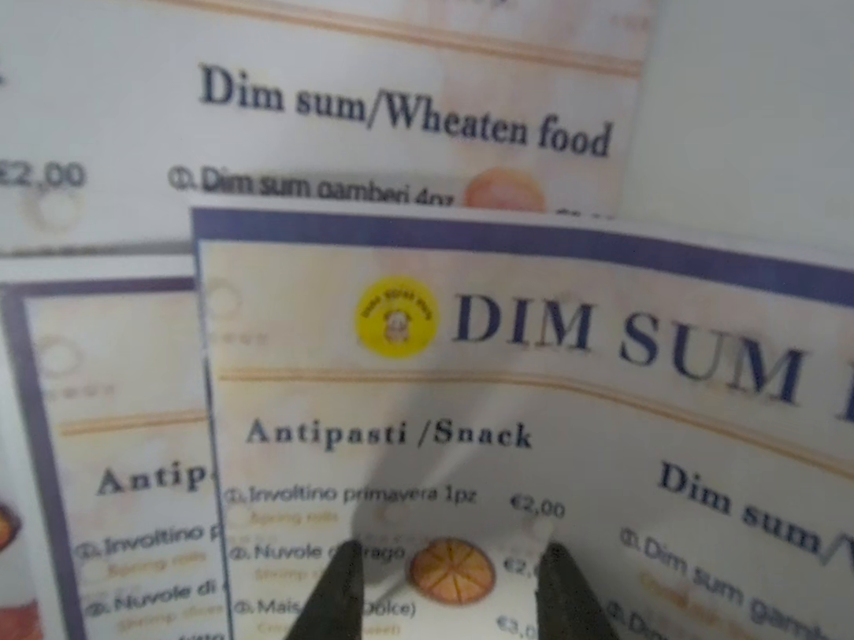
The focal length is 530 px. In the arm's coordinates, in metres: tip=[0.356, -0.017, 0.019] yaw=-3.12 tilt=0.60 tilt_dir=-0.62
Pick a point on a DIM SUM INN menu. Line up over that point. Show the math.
DIM SUM INN menu: pixel (84, 9)
Where the gripper would land: (472, 568)
Offset right in the image ≈ -0.028 m
Offset up in the image ≈ 0.083 m
Image right, in the arm's axes = (cos(yaw), sin(yaw)) = (cos(-3.12), sin(-3.12)) = (-1.000, -0.022)
Image up, in the arm's axes = (-sin(yaw), cos(yaw)) = (0.022, -1.000)
Move = offset right * image right + offset up * image up = -0.028 * (-1.000, -0.022) + 0.083 * (0.022, -1.000) = (0.030, -0.082) m
Goal = tip + move = (0.356, -0.017) + (0.030, -0.082) = (0.386, -0.099) m
Length of the move = sqrt(0.030^2 + (-0.082)^2) = 0.087 m
Lined up already (within 0.02 m)? 0.087 >= 0.02, so no
